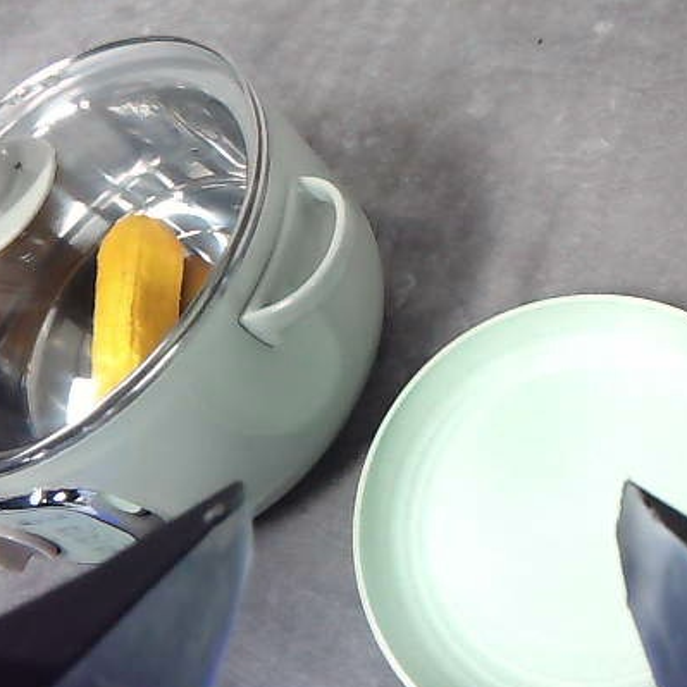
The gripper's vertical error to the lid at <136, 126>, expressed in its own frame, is 3.3 centimetres up.
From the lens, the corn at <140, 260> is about 41.4 centimetres away.
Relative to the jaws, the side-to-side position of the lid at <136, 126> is 16.5 centimetres to the left.
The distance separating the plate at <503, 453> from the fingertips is 24.9 centimetres.
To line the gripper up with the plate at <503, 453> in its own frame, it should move 3.4 centimetres to the right and 11.1 centimetres down.
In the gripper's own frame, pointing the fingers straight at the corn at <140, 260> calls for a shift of 15.6 centimetres to the left and 3.2 centimetres down.
